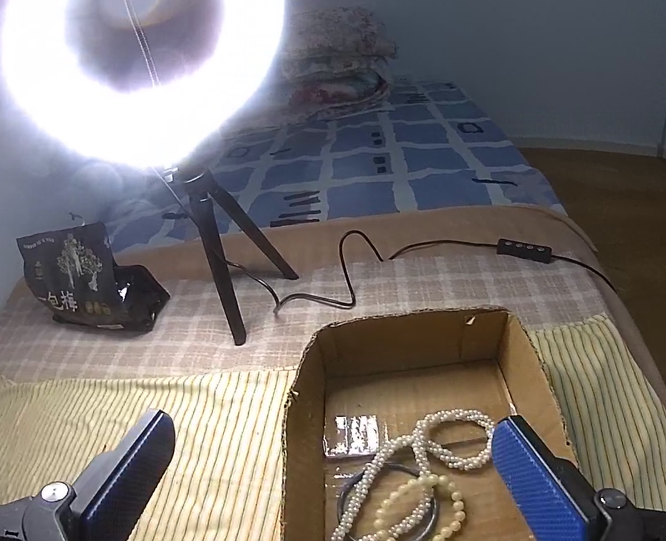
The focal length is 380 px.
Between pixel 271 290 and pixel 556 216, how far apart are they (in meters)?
0.412

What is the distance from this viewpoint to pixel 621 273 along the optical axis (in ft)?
2.743

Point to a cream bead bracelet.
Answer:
(421,516)

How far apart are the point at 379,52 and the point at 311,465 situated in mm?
989

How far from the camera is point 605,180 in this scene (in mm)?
1229

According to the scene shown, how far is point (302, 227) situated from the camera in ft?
1.815

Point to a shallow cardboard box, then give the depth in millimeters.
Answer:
(302,491), 217 millimeters

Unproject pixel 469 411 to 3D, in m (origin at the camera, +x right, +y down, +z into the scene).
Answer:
(0.105, 0.107, 0.267)

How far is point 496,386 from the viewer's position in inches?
11.39

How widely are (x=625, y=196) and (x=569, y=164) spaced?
11.74 inches

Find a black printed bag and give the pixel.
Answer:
(84, 279)

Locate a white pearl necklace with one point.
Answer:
(427,447)

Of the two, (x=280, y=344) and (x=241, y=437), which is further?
(x=280, y=344)

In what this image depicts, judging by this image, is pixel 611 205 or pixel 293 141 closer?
pixel 293 141

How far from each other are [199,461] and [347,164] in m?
0.627

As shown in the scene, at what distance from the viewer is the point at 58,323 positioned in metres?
0.476

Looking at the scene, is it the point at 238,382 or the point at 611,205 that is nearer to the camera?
the point at 238,382

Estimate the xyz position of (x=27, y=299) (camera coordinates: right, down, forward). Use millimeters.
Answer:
(-577, 41, 553)

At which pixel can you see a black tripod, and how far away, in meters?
[215,254], 0.378 meters

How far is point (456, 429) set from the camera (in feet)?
0.872

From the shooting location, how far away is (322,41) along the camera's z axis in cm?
87.7

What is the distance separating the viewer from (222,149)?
3.254 ft
